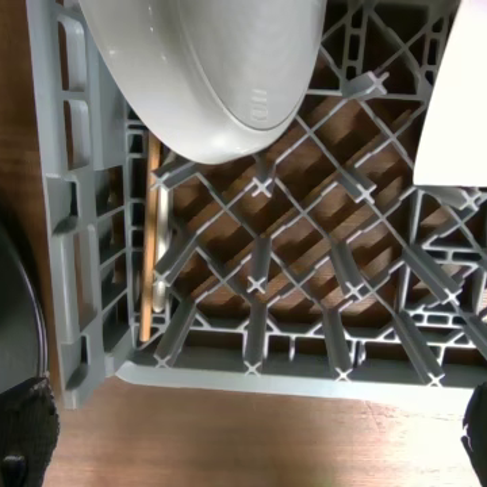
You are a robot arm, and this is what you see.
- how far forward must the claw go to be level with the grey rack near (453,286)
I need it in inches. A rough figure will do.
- 6 inches along the approach axis.
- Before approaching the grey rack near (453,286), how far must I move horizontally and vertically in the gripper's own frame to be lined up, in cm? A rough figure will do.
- Move 11 centimetres to the right and 5 centimetres down.
